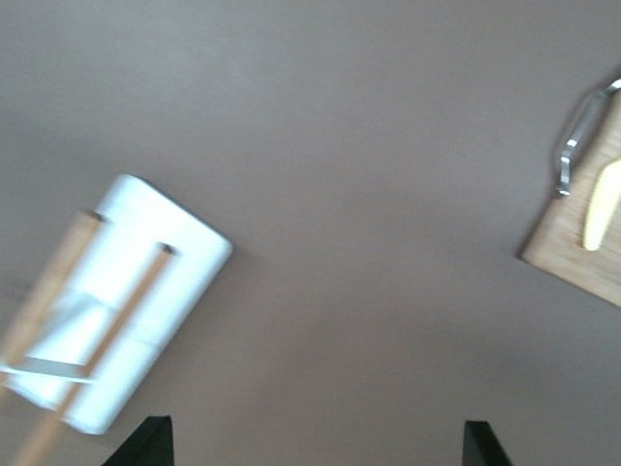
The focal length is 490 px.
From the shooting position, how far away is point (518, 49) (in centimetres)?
39.3

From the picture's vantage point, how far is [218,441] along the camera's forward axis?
480 mm

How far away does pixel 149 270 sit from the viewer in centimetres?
33.6

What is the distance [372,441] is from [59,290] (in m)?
0.313

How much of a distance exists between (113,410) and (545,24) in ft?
1.688

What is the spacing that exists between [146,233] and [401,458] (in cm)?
32.3

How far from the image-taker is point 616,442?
45.2 centimetres

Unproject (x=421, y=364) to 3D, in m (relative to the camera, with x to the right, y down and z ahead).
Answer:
(0.105, 0.124, 0.451)

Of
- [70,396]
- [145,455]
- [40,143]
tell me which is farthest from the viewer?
[40,143]

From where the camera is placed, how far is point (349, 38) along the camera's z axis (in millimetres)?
402

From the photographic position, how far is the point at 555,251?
0.408 meters

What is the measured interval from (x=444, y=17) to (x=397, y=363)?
30.1 centimetres

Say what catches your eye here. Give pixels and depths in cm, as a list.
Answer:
- tray (181,294): 44.7 cm

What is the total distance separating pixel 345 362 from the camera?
45.6 centimetres

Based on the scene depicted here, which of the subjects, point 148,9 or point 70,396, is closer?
point 70,396

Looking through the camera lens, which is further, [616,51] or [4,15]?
[4,15]

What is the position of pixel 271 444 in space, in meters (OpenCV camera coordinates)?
(-0.038, 0.209, 0.477)

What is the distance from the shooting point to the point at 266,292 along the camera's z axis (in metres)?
0.447
